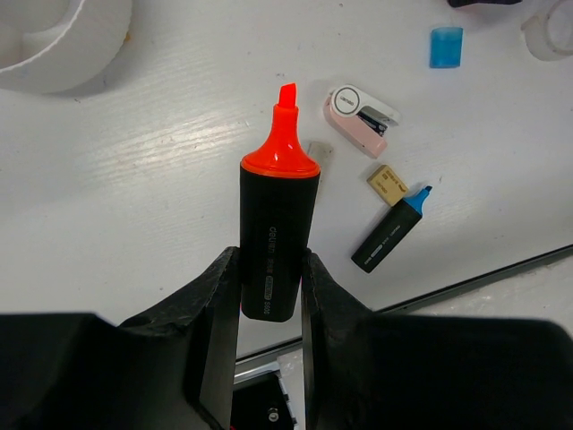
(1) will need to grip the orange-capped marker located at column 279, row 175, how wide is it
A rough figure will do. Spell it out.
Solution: One inch.
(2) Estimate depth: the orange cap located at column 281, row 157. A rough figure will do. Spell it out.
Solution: Five inches.
